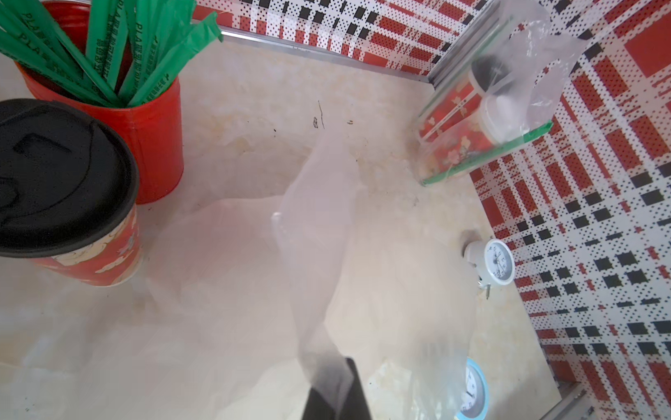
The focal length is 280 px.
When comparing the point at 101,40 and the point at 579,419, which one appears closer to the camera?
the point at 101,40

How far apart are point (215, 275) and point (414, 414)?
12.33 inches

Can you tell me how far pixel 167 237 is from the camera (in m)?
0.325

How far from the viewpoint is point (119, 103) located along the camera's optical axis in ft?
0.889

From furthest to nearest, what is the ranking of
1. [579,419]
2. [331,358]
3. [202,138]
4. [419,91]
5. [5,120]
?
[419,91] → [579,419] → [202,138] → [5,120] → [331,358]

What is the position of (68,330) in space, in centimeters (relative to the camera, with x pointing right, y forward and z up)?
(-25.4, 25.7, -10.7)

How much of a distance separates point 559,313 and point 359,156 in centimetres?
51.7

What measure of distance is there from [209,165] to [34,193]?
244 millimetres

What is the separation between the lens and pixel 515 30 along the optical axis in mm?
416

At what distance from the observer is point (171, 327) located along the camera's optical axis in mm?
293

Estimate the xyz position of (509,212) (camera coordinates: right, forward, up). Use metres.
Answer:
(0.404, 0.648, -0.007)

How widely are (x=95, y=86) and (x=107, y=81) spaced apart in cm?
1.1

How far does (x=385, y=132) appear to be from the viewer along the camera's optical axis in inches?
22.62

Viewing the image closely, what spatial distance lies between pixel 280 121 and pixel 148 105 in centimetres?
26.0

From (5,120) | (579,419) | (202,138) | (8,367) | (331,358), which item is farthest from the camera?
(579,419)

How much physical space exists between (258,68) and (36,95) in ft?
1.104

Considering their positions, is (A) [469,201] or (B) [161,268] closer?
(B) [161,268]

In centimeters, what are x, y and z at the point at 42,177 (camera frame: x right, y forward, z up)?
(-15.5, 14.6, 1.6)

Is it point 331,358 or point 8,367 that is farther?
point 8,367

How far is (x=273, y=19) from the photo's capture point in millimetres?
545

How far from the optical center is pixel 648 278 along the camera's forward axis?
46.2cm

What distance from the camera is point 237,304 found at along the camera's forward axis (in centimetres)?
33.1

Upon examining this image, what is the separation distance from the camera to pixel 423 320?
434 mm
